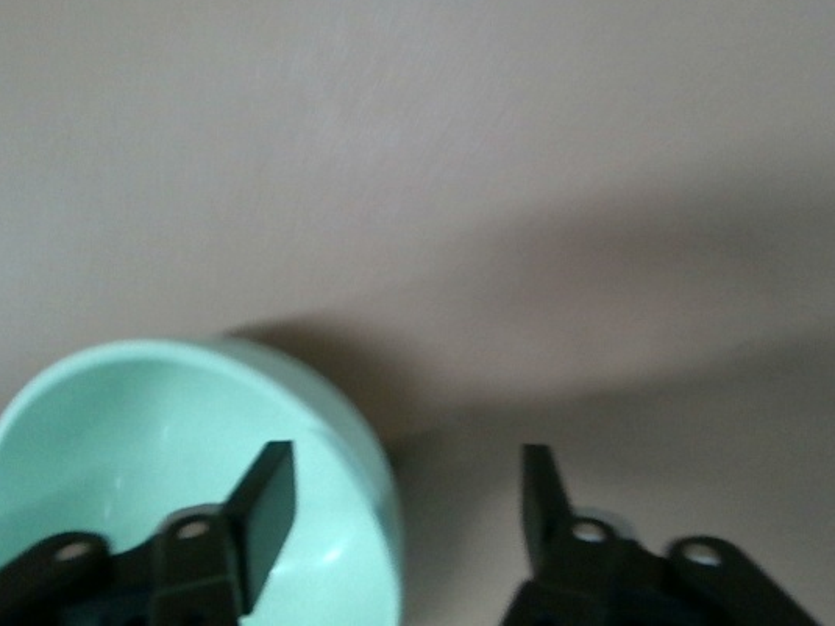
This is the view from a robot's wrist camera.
<question>how far ahead along the gripper direction is the pale green bowl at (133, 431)
Measure in centimetres.</question>
<answer>5.1 centimetres</answer>
<question>Side offset from my fingertips to the pale green bowl? Measure in centimetres.</question>
<answer>left by 10.3 centimetres</answer>
